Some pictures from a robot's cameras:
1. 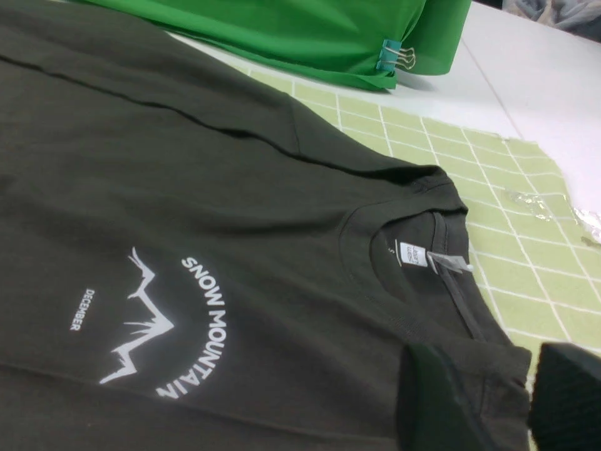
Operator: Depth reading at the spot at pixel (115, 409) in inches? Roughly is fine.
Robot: 10in
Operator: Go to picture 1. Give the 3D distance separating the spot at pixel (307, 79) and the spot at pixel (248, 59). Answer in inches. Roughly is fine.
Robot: 3in
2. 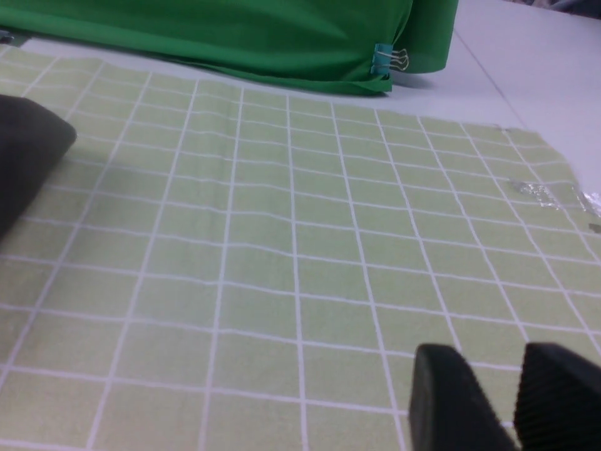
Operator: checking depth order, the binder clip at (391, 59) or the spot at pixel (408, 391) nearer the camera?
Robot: the spot at pixel (408, 391)
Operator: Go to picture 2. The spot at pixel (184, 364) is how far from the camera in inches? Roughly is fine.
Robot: 11in
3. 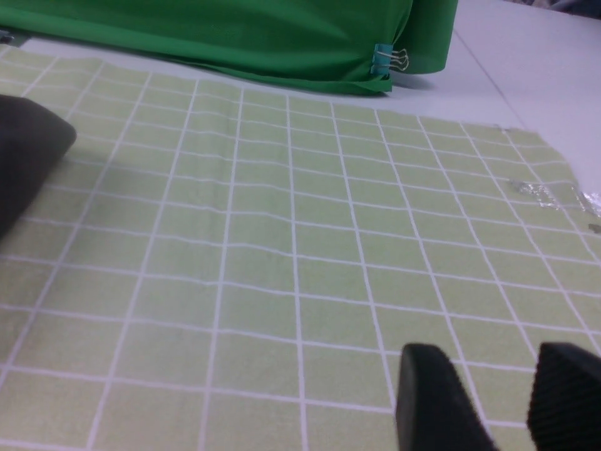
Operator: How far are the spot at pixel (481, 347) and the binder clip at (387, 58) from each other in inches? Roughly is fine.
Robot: 16in
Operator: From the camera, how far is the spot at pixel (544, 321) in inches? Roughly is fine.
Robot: 15in
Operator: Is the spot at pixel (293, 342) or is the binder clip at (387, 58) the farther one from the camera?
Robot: the binder clip at (387, 58)
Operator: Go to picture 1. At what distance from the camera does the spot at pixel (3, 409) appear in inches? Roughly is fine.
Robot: 9in
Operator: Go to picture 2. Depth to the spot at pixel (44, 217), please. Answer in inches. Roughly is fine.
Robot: 14in
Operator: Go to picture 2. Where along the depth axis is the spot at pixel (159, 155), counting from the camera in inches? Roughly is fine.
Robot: 18in
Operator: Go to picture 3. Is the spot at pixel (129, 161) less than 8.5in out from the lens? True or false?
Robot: false
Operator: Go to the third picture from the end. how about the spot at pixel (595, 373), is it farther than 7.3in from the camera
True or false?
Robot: false
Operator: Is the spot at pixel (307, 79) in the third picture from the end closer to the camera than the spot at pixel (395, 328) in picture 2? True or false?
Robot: false
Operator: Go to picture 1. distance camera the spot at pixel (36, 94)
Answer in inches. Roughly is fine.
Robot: 17in
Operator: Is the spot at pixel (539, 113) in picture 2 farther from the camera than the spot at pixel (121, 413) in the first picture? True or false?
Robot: true
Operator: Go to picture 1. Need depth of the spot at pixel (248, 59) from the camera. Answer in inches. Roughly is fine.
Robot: 25in
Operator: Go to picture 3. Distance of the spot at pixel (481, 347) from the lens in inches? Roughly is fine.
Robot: 14in
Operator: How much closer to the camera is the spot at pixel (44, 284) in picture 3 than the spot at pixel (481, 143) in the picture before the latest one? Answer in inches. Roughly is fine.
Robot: 11in
